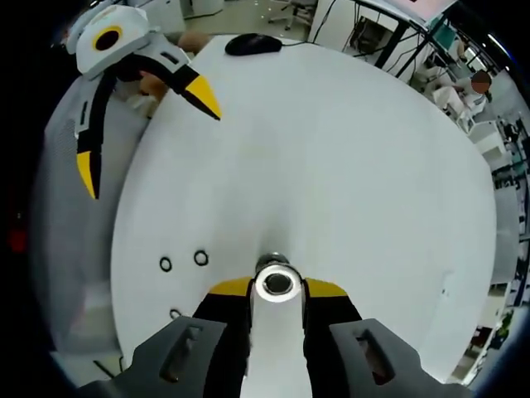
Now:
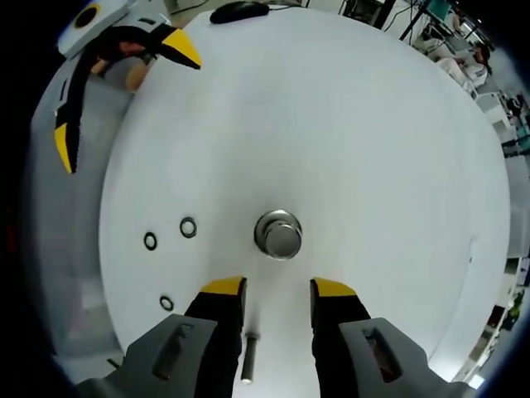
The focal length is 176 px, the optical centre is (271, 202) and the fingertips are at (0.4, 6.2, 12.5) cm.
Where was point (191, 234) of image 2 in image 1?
[203, 263]
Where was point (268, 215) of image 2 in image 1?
[267, 256]
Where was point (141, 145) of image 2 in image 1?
[157, 176]
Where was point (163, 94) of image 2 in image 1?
[179, 124]
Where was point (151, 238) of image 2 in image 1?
[166, 262]
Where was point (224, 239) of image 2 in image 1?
[230, 269]
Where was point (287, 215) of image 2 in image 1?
[282, 257]
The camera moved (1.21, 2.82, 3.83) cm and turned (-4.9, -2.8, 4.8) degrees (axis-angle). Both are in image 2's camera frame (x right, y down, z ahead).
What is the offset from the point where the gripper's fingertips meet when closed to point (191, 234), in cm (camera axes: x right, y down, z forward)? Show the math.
In image 1: (203, 263)
Lens distortion: small
Without the rotation = (203, 263) rotated by (4.9, 2.8, -4.8) degrees = (219, 251)
Parallax in x = 219 − 191 = 28 px
Pixels from centre = 219 − 271 = -52 px
Depth = (focal length × move right − pixels from centre × move ahead) ÷ parallax = (176 × 1.21 − (-52) × 3.83) ÷ 28 = (212.96 − (-199.16)) ÷ 28 = 412.12 ÷ 28 = 14.7 cm
Right of the camera ≈ -7.3 cm
Down from the camera ≈ 2.9 cm
Offset = (right, down, depth) − fingertips = (-7.3, 2.9, 14.7) − (0.4, 6.2, 12.5) = (-7.7, -3.3, 2.2) cm
Between the fingers? no
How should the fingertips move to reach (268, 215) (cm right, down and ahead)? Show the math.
In image 1: (267, 256)
Lens distortion: small
Without the rotation = (267, 256) rotated by (4.9, 2.8, -4.8) degrees = (279, 240)
Parallax in y = 240 − 215 = 25 px
Pixels from centre = 240 − 202 = 38 px
Depth = (focal length × move down − pixels from centre × move ahead) ÷ parallax = (176 × 2.82 − 38 × 3.83) ÷ 25 = (496.32 − 145.54) ÷ 25 = 350.78 ÷ 25 = 14.0 cm
Right of the camera = (x − centre x) × depth ÷ focal length = (268 − 271) × 14.0 ÷ 176 = -0.2 cm
Down from the camera = (y − centre y) × depth ÷ focal length = (215 − 202) × 14.0 ÷ 176 = 1.0 cm
Offset = (right, down, depth) − fingertips = (-0.2, 1.0, 14.0) − (0.4, 6.2, 12.5) = (-0.6, -5.2, 1.5) cm
Between the fingers? no
